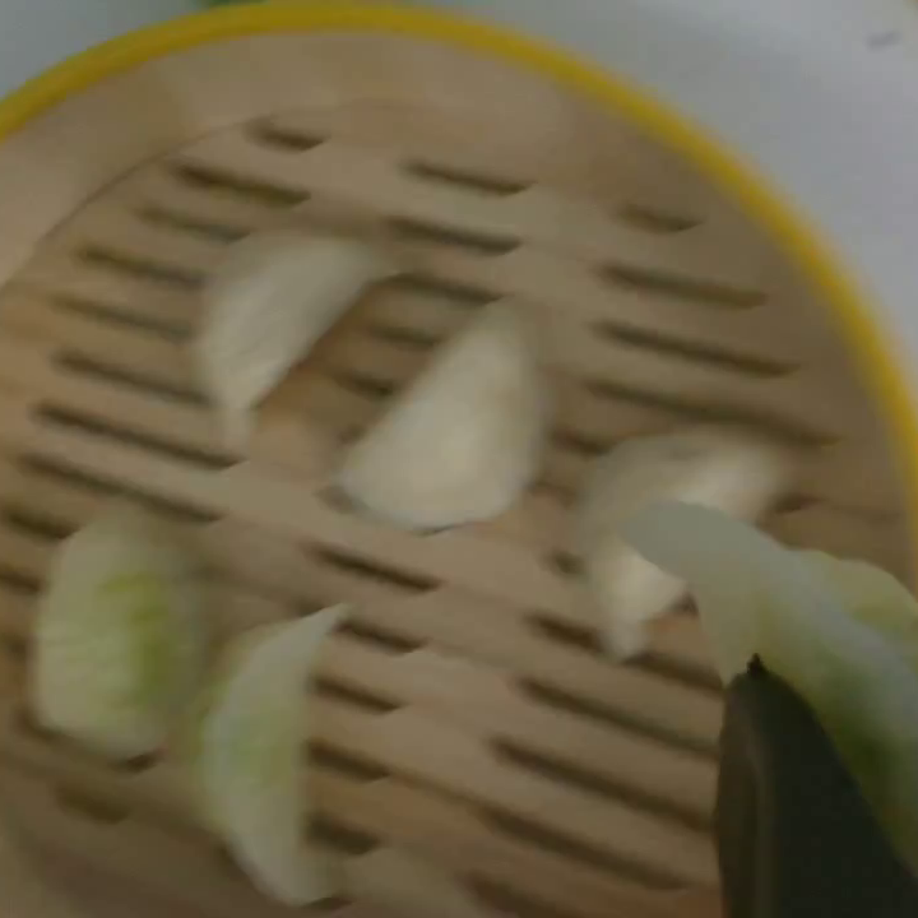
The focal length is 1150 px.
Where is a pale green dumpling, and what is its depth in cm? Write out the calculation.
Location: (121, 629)
Edge pixels: (83, 744), (160, 521)
Size in the image = √((160 - 83)² + (744 - 521)²) = 236 px
True size ≈ 4.8 cm
Depth = focal length · true size / size in the image = 1150 · 4.8 / 236 = 23.4 cm
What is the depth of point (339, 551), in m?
0.25
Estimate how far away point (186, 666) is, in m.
0.23
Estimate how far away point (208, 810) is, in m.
0.23
